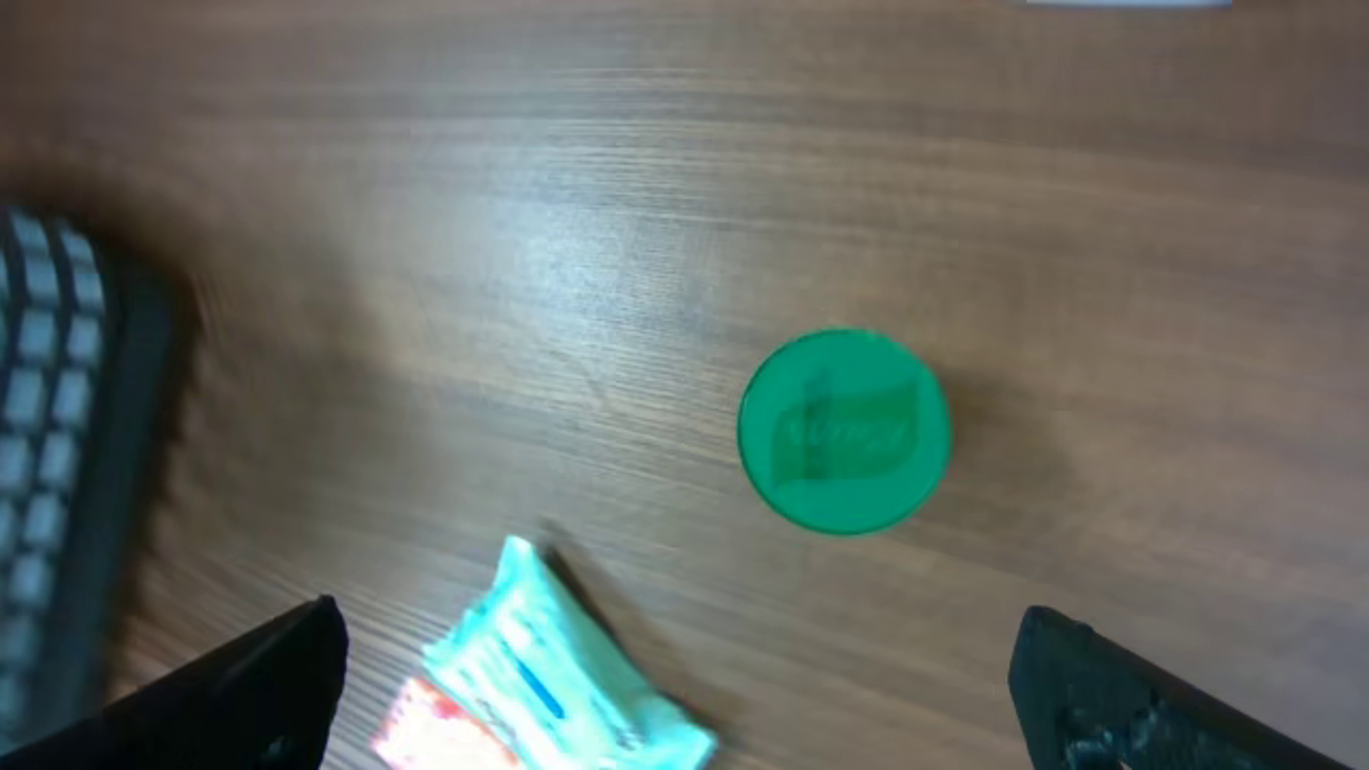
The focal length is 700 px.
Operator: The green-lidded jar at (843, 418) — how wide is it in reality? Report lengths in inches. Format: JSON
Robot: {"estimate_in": 2.5}
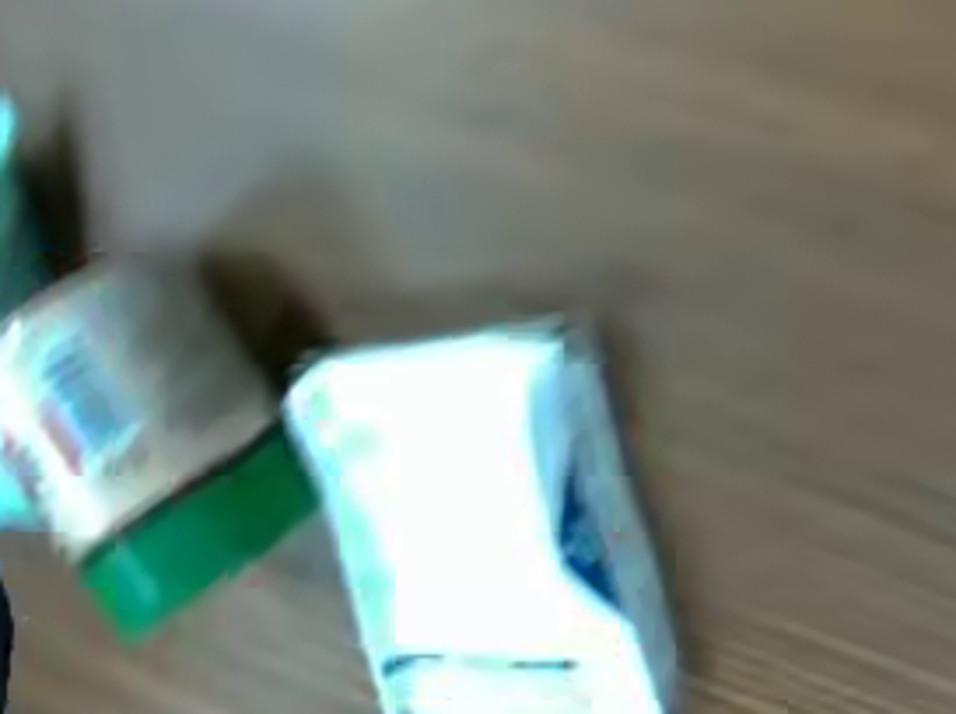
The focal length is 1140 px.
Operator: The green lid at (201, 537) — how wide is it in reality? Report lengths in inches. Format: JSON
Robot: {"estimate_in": 0.9}
